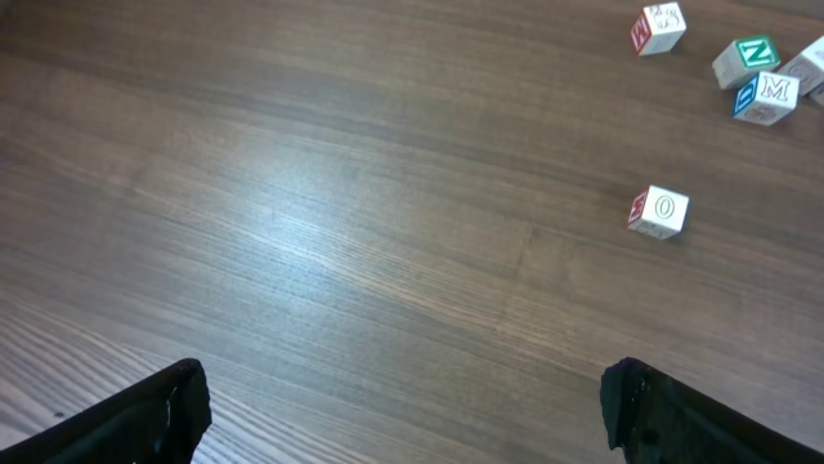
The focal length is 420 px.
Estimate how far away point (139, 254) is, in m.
0.38
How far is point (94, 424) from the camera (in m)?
0.06
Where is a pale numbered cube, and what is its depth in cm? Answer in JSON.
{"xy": [767, 94], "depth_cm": 35.4}
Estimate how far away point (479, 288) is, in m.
0.35
